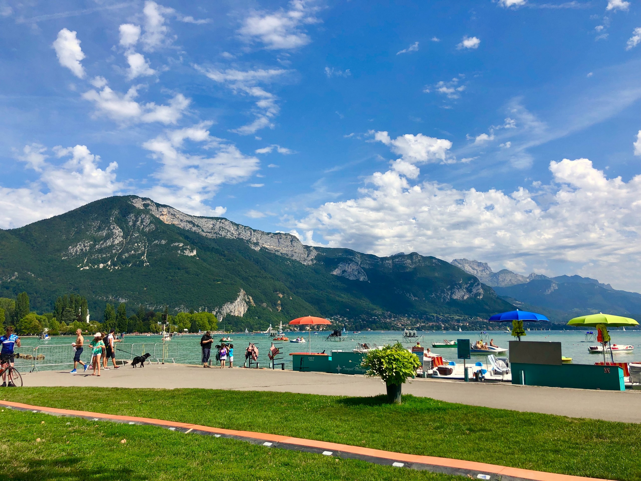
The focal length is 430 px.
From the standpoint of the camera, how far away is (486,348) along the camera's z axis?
229 ft

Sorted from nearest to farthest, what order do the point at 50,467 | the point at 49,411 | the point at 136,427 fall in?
the point at 50,467
the point at 136,427
the point at 49,411

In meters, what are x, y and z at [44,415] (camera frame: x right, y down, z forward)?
(-5.93, 3.76, 9.16)

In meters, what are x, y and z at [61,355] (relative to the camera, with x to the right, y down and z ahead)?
(-29.87, 13.28, 49.22)

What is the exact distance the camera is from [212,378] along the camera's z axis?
16.7 meters

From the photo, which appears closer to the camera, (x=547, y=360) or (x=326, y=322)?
(x=547, y=360)

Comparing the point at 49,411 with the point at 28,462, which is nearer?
the point at 28,462

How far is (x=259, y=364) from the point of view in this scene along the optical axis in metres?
39.0

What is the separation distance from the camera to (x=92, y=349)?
19.1 m

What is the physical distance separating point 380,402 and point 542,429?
12.0 ft

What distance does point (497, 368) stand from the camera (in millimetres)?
22031

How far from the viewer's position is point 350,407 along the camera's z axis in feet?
32.7

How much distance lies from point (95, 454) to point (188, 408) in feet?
13.5

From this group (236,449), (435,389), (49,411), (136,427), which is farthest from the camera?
(435,389)

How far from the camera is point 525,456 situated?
6.18 m

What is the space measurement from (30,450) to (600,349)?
85.4m

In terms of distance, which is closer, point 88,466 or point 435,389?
point 88,466

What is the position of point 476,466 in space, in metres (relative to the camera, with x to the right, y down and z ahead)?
(2.07, 3.01, 5.67)

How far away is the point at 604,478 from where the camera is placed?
17.4 feet

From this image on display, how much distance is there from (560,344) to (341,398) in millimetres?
8628

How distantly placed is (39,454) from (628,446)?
8.74 metres

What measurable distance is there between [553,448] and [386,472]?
2889mm

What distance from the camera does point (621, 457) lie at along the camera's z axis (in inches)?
235
